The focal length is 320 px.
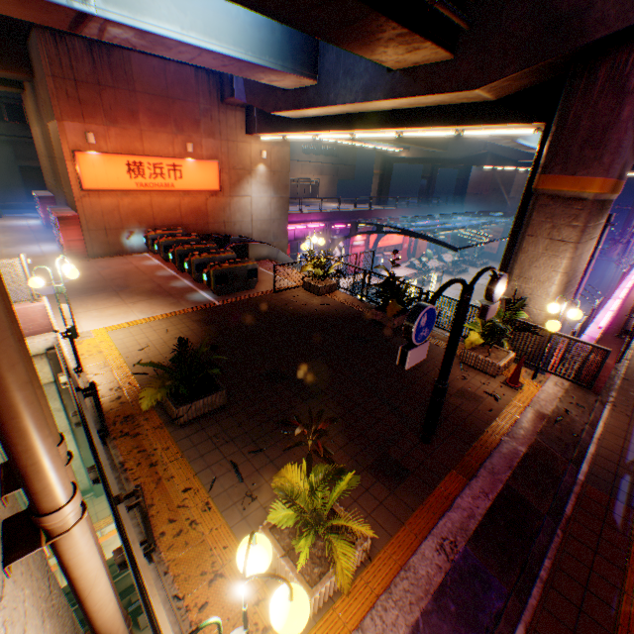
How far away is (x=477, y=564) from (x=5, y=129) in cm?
4364

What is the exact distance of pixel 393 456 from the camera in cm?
584

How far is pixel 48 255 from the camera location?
15.6 metres

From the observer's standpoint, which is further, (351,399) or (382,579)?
(351,399)

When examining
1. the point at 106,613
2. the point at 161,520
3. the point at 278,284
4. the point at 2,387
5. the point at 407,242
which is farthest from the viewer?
the point at 407,242

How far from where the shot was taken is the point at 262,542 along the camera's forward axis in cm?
249

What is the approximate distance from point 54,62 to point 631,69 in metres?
18.6

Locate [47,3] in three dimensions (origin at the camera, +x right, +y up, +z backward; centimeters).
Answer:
(-604, 702, -709)

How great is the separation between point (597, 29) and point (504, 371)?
7730 millimetres

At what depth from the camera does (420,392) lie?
761 centimetres

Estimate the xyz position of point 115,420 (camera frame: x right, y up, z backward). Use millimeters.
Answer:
(-3930, -2018, -6180)

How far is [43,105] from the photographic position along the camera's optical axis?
15.0m

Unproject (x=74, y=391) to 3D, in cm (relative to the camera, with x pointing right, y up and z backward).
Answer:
(-552, -171, -723)

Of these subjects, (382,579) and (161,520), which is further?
(161,520)

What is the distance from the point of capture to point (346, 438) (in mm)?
6160

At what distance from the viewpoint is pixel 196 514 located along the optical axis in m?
4.63

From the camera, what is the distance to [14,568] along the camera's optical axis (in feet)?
6.23

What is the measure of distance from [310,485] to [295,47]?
13.5 metres

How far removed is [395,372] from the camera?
8.30m

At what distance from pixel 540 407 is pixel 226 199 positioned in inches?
723

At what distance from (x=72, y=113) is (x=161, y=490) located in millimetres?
16157

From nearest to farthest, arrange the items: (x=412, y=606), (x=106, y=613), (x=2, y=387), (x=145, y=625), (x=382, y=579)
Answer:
(x=2, y=387), (x=106, y=613), (x=412, y=606), (x=382, y=579), (x=145, y=625)

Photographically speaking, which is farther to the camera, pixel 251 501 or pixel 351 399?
pixel 351 399
